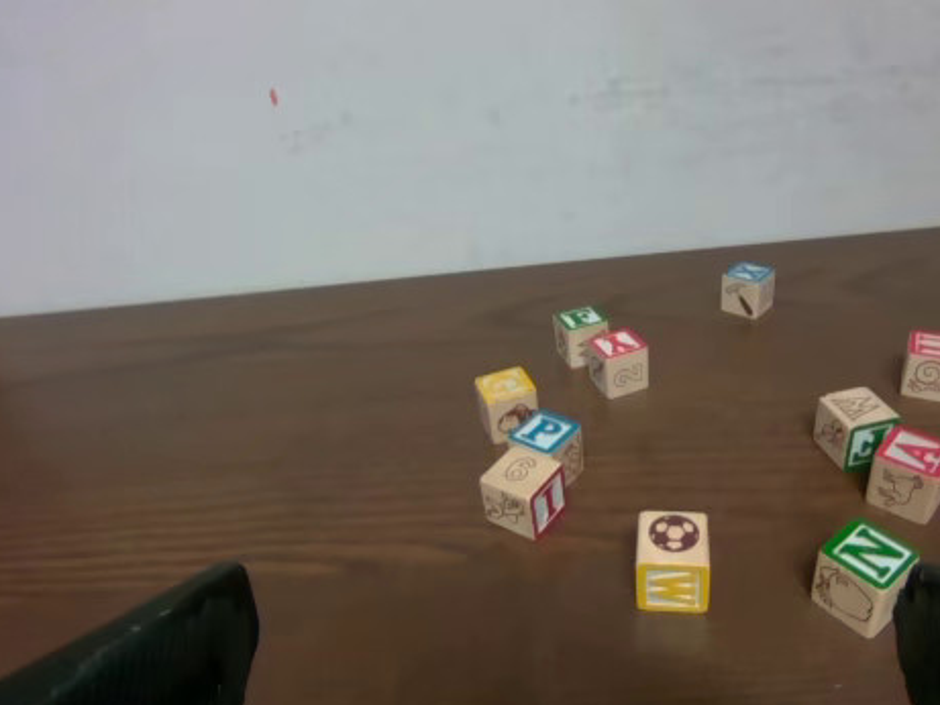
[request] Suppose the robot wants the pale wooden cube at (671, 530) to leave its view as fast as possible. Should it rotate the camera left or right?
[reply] left
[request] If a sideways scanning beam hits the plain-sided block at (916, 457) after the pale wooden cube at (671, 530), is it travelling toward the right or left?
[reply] right
